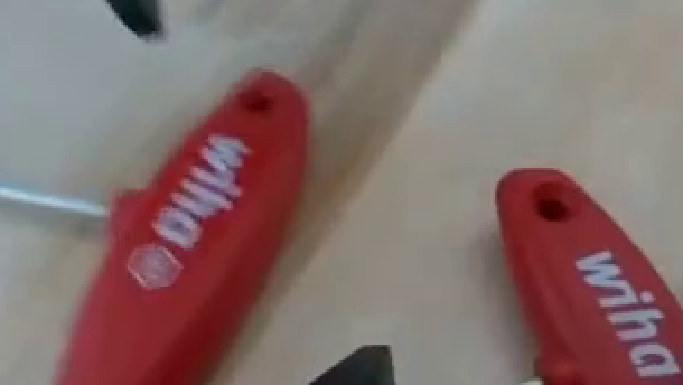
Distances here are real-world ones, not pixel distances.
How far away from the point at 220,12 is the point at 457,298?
9.1 centimetres

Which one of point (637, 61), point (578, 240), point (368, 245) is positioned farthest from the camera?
point (637, 61)

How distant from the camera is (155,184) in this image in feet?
0.43

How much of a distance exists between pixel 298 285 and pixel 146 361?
28 millimetres

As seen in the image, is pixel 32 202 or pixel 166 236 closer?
pixel 166 236

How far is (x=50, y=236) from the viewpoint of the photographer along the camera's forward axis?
138mm

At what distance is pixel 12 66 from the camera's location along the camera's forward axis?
0.17 m

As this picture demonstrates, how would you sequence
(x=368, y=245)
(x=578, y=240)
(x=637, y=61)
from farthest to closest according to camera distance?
1. (x=637, y=61)
2. (x=368, y=245)
3. (x=578, y=240)

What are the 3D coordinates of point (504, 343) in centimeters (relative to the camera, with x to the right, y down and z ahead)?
(2.7, 2.5, 11.8)

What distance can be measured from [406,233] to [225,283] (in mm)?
34

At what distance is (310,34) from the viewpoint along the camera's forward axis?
17.0 cm

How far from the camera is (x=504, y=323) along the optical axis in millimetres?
120

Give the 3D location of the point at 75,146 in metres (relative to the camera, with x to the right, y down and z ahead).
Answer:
(-0.049, -0.008, 0.152)

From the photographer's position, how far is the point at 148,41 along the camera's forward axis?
0.17 metres

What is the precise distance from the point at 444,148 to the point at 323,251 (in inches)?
1.33

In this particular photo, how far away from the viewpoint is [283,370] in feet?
0.39

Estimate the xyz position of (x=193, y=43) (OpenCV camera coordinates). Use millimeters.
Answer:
(-31, -32, 170)

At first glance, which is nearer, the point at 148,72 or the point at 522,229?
the point at 522,229

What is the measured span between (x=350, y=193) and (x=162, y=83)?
4.9cm

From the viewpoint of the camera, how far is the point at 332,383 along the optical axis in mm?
89

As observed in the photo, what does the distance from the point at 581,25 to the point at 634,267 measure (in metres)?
0.08

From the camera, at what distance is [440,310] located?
0.403 ft

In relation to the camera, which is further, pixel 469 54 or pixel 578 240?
pixel 469 54
